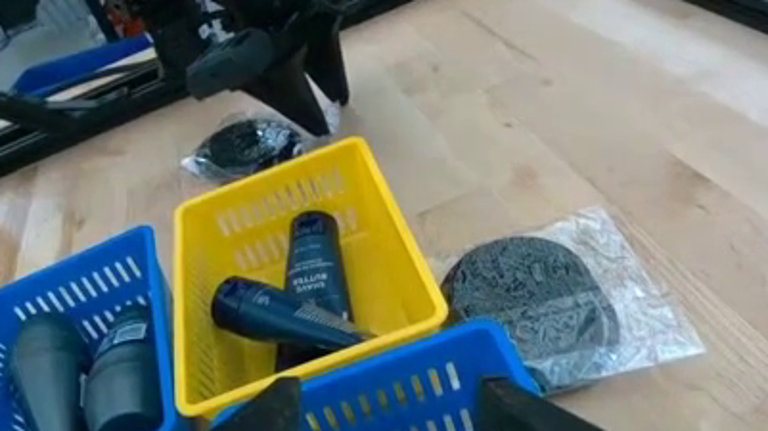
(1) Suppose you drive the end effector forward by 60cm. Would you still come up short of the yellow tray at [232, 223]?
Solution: Nope.
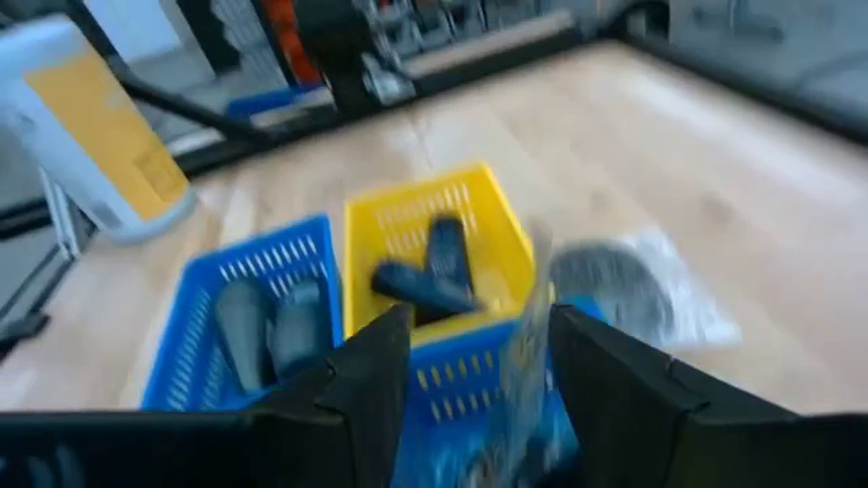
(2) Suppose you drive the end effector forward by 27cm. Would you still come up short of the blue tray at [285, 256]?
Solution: Nope.
